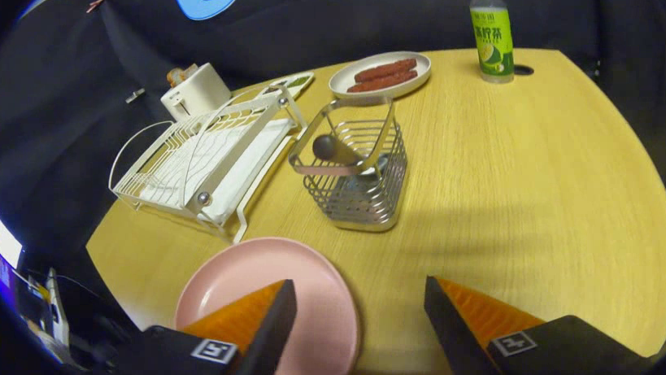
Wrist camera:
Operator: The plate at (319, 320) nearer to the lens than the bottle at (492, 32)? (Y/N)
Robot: Y
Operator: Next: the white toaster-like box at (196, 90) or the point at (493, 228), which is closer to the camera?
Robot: the point at (493, 228)
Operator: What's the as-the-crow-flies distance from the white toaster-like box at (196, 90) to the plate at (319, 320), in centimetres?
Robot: around 65.2 cm
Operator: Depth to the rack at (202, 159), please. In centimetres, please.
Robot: around 49.9 cm
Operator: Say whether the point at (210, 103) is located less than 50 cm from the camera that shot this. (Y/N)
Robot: N
